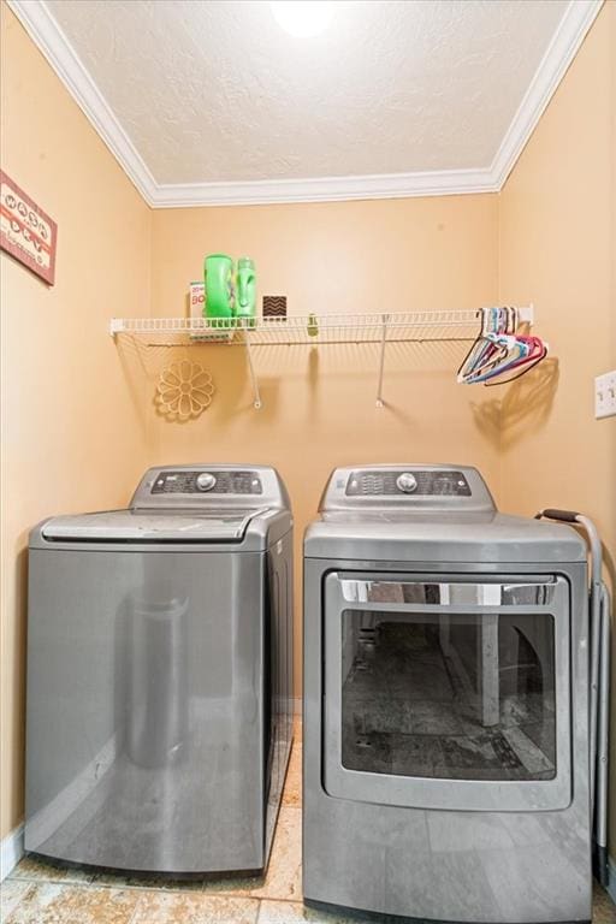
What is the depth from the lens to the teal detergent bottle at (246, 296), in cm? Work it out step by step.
Edge pixels: (247, 257), (245, 326)
True size across the line of sight ≈ 29.2 cm
Size in the image = √((247 − 245)² + (326 − 257)²) = 69 px
Focal length ≈ 470 px
Depth = focal length × true size / size in the image = 470 × 29.2 / 69 = 198.9 cm
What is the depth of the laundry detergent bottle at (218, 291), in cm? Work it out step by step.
Edge pixels: (218, 254), (219, 328)
True size across the line of sight ≈ 31.3 cm
Size in the image = √((219 − 218)² + (328 − 254)²) = 74 px
Depth = focal length × true size / size in the image = 470 × 31.3 / 74 = 198.8 cm
